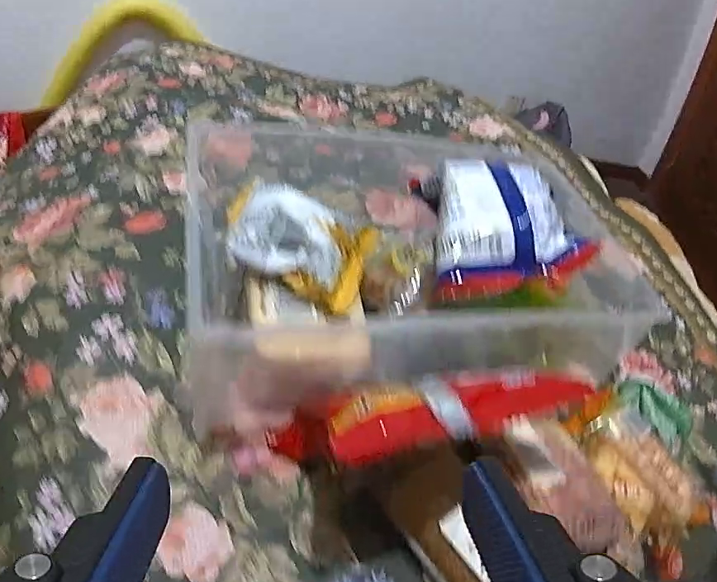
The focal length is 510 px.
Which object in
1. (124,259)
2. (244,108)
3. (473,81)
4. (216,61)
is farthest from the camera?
(473,81)

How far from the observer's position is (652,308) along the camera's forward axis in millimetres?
260

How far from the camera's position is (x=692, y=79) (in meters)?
1.723

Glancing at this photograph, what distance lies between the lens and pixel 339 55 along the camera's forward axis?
142.8 cm

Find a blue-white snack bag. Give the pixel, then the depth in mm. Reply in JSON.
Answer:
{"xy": [499, 220], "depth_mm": 235}

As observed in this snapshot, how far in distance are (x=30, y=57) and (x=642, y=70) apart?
2.195m

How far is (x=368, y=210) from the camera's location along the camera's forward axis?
35.2 cm

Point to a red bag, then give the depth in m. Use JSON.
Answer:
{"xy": [400, 419], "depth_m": 0.140}

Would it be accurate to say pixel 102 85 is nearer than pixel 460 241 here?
No

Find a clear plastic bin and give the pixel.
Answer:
[400,337]

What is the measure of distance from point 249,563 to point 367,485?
0.205ft

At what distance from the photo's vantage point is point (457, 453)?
196 mm

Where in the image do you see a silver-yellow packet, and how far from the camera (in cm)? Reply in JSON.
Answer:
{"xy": [292, 238], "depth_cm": 23.7}

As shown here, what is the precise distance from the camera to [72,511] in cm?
17.2

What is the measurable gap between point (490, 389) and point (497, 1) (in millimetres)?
1652

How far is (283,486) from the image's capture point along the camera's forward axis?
0.686 feet

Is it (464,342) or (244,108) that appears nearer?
(464,342)

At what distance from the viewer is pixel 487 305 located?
238mm

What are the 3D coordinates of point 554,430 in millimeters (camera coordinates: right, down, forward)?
(89, 61, 211)

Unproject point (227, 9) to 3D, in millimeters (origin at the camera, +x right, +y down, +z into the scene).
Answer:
(-343, -789, 1219)

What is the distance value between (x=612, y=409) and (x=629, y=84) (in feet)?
6.760

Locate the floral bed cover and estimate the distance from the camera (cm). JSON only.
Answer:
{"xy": [29, 311], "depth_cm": 24.0}
